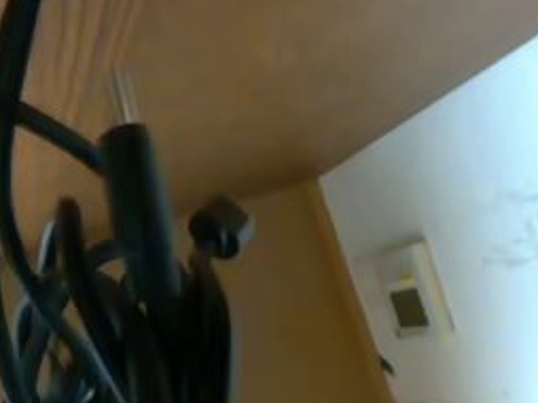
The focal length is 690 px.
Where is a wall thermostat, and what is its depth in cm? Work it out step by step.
Pixel: (409, 281)
Edges: (399, 248), (425, 333)
Size in the image = sqrt((425 - 399)**2 + (333 - 248)**2) = 89 px
True size ~ 11.9 cm
Depth = focal length * true size / size in the image = 690 * 11.9 / 89 = 92.3 cm
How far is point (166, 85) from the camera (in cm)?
41.8
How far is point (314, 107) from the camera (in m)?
0.594
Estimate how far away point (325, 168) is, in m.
0.985
